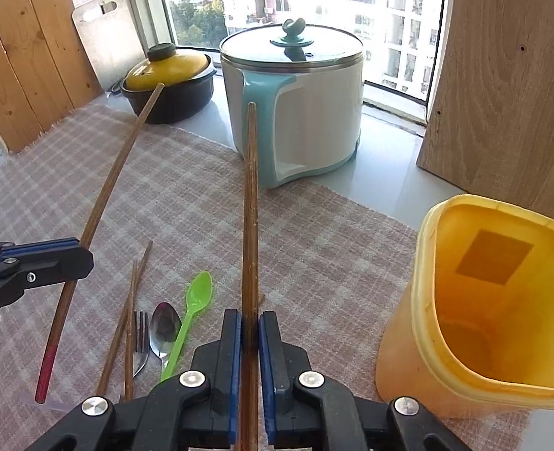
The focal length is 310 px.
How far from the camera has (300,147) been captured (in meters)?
0.335

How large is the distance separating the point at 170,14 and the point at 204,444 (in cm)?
85.2

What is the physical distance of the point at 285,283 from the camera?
291 millimetres

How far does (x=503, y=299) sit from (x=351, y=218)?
184mm

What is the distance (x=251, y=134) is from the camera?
0.180m

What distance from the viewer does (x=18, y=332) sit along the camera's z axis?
250mm

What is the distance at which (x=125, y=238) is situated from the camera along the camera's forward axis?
0.332 meters

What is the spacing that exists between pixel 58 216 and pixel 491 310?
524mm

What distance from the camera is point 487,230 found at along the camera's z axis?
173 millimetres

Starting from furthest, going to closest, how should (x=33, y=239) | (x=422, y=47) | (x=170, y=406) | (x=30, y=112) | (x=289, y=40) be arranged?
(x=30, y=112), (x=422, y=47), (x=33, y=239), (x=289, y=40), (x=170, y=406)

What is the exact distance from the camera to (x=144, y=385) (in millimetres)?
227

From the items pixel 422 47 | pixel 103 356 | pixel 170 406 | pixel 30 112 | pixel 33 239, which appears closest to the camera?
pixel 170 406

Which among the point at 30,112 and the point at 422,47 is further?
the point at 30,112

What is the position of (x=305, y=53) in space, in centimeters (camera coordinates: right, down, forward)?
(3.3, -17.5, 28.3)

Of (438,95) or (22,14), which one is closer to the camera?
(438,95)

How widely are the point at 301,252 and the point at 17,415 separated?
1.153 feet

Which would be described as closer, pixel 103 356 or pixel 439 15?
pixel 103 356

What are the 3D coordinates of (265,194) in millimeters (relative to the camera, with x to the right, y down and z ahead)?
(-13, -36, 366)

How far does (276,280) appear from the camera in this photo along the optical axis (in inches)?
11.54

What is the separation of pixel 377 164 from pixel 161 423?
15.67 inches

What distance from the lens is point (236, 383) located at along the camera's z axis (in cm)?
7.8

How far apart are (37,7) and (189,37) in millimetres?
388

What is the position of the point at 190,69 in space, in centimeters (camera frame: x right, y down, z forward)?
(-13.2, -25.1, 44.2)
